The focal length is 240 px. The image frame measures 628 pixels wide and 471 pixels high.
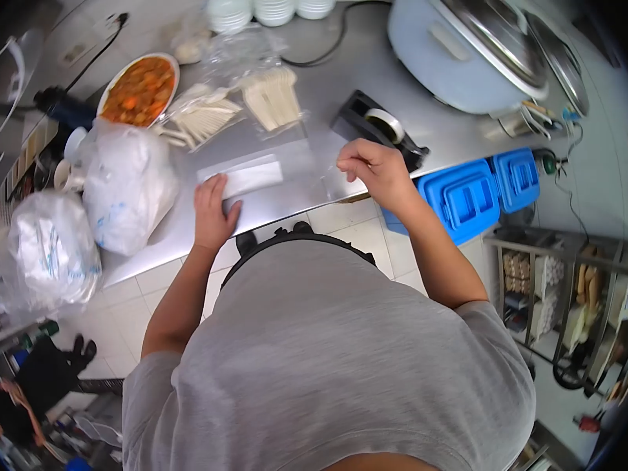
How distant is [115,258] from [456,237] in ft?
3.666

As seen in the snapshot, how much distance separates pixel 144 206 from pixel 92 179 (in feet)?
0.594

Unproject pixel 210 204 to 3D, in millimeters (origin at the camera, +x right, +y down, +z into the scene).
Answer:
(-192, -59, 422)

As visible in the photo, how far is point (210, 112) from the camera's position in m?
0.448

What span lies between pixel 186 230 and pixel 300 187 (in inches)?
20.70

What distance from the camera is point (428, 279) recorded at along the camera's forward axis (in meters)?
0.344

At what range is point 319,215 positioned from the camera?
4.280 ft

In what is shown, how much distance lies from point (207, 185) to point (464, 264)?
469 millimetres

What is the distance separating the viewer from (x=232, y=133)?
46.2cm

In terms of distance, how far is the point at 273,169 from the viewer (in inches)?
18.23

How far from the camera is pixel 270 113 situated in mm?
472

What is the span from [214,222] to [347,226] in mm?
1027

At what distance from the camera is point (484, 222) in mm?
846

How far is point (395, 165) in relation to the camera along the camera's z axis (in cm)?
27.4

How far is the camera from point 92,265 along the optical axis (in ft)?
1.275

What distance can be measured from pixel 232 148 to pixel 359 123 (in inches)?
10.33

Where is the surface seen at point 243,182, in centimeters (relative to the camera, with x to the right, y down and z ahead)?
(-13.6, -10.4, 44.8)

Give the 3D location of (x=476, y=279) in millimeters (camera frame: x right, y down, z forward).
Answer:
(256, 66, 309)
